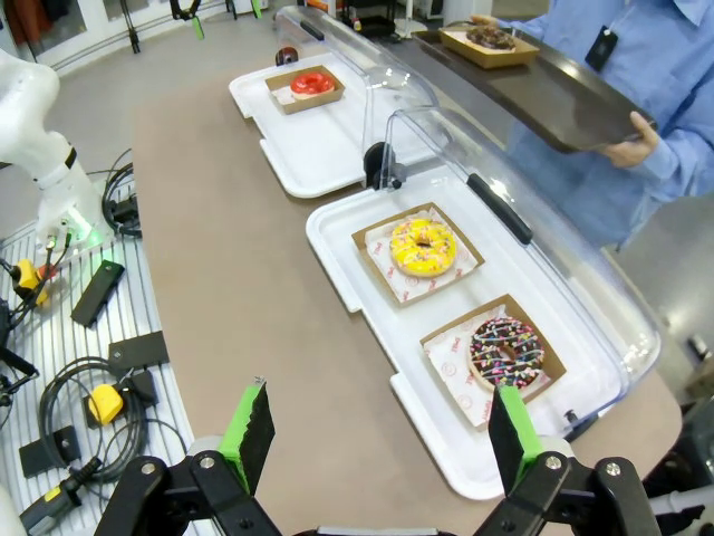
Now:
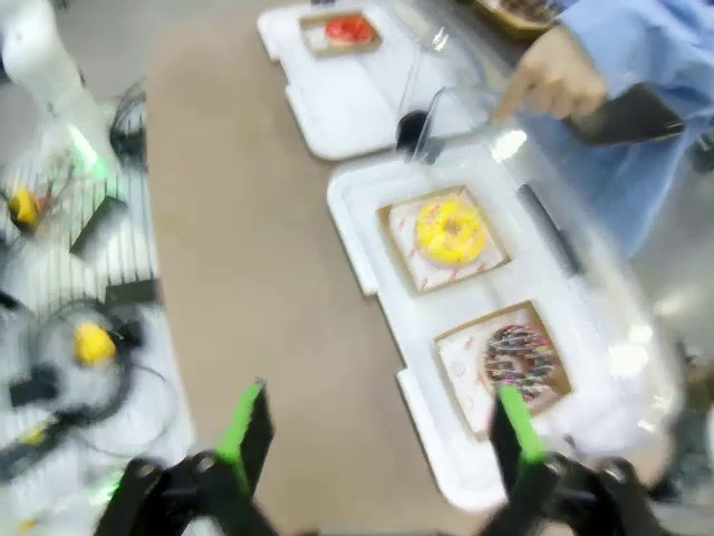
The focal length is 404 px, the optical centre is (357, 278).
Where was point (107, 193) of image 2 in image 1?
[103, 259]
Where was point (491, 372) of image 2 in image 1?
[480, 363]
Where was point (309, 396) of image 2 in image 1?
[309, 413]
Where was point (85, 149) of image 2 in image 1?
[79, 219]
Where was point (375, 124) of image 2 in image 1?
[345, 163]
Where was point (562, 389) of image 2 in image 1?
[556, 371]
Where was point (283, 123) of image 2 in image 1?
[260, 173]
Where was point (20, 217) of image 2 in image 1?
[22, 283]
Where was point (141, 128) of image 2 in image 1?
[130, 196]
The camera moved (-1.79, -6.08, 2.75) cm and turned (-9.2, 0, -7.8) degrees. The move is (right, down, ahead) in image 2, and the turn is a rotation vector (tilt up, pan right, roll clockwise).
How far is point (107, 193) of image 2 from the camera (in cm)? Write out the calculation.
In image 1: (103, 259)
Lens distortion: too large to triangulate
Depth by eye ≈ 70.3 cm
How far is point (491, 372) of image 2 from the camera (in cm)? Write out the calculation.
In image 1: (480, 363)
Lens distortion: too large to triangulate
Depth by eye ≈ 42.4 cm
